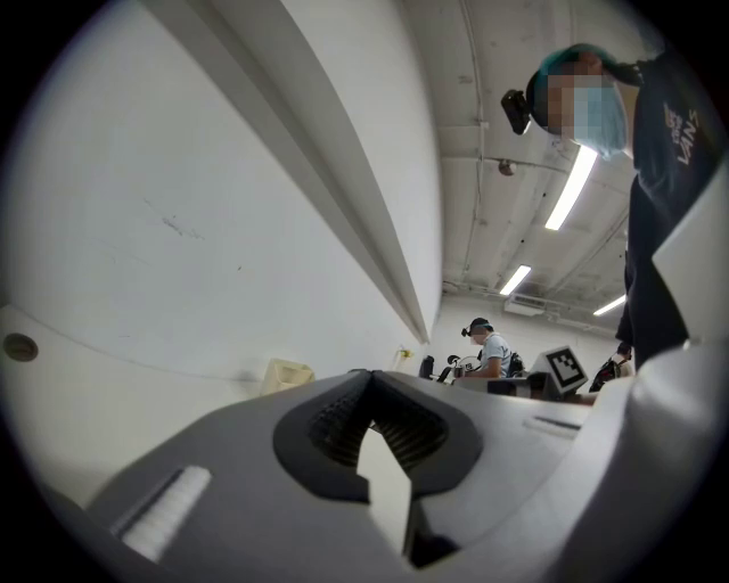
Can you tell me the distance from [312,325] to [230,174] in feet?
1.754

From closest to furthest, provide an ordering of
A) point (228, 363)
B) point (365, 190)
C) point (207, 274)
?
point (207, 274) < point (228, 363) < point (365, 190)

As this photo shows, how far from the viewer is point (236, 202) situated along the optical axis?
31.6 cm

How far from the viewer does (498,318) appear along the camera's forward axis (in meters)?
4.340

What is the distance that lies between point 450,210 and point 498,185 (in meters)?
0.791

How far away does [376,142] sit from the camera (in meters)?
0.466

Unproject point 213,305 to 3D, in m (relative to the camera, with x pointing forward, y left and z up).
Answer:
(0.311, 0.349, -0.036)

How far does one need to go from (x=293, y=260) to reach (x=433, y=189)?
4.887 feet

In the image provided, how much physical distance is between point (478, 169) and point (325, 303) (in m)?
2.193

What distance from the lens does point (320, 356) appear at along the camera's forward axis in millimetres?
698

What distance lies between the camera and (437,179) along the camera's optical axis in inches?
61.55

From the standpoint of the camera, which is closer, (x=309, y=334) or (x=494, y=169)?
(x=309, y=334)

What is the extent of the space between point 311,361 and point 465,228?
3010 millimetres

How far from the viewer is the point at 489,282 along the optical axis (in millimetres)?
3912

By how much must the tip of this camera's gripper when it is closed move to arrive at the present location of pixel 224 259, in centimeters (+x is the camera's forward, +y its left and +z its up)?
(21.3, 33.4, 12.4)

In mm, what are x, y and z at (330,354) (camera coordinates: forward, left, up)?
(768, 173, -305)

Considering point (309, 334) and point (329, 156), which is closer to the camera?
point (329, 156)

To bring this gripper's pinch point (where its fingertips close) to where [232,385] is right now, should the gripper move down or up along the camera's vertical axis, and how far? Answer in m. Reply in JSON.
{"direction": "down", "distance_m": 0.203}

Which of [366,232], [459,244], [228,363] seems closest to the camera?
[228,363]

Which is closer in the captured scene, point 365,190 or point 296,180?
point 296,180

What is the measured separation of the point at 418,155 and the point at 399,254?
655 mm

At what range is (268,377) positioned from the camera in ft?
1.253

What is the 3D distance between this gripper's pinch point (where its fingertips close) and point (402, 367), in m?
2.263

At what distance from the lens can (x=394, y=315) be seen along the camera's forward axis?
1.573 m

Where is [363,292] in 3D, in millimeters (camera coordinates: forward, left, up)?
(952, 21, -11)

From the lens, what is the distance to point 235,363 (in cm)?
36.5

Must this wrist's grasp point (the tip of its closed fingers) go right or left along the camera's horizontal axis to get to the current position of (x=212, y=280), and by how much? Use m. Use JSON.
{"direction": "left", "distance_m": 0.351}
